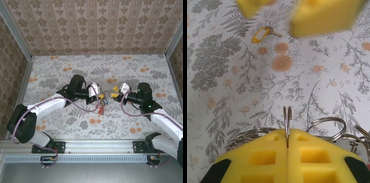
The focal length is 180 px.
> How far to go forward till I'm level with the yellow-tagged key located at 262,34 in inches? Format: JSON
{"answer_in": 12.8}
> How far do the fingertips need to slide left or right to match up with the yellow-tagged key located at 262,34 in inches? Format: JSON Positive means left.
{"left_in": 2.0}
